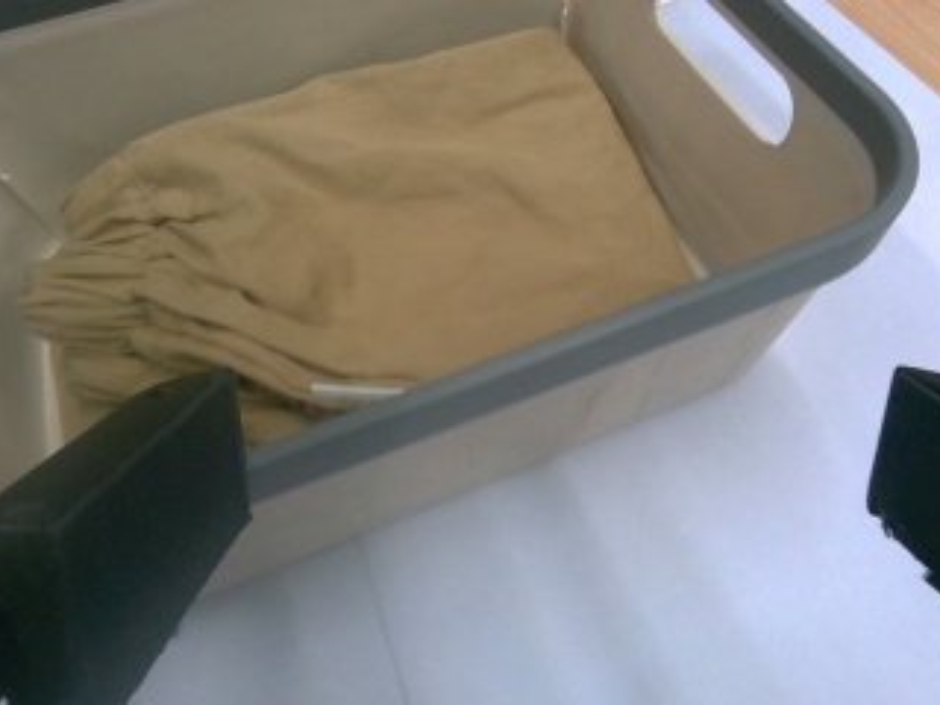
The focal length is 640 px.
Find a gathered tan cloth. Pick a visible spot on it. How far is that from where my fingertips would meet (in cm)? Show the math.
Where the fingertips would meet: at (548, 389), depth: about 11.2 cm
Gathered tan cloth: at (359, 230), depth: about 22.7 cm
Forward = object depth - fingertip depth = 22.7 - 11.2 = 11.5 cm
Right of the fingertips: about -5.8 cm
Down from the fingertips: about -5.0 cm
Total distance = sqrt(forward^2 + right^2 + down^2) = sqrt(11.5^2 + (-5.8)^2 + (-5.0)^2) = 13.8 cm
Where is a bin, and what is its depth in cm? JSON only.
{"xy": [22, 101], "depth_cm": 21.9}
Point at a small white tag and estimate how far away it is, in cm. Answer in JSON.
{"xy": [333, 395], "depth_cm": 18.3}
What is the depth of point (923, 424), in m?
0.08
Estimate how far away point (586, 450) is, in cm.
20.8
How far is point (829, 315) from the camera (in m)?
0.23
